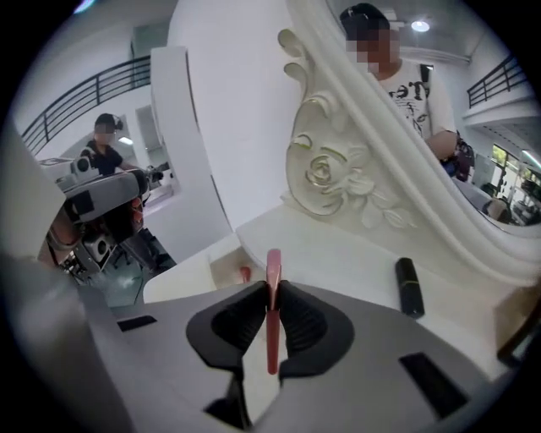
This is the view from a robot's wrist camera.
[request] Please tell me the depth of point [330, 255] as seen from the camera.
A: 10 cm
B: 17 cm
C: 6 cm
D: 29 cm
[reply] B: 17 cm
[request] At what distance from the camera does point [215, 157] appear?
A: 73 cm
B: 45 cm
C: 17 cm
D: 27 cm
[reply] A: 73 cm
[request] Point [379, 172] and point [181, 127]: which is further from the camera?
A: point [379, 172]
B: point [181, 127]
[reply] B: point [181, 127]
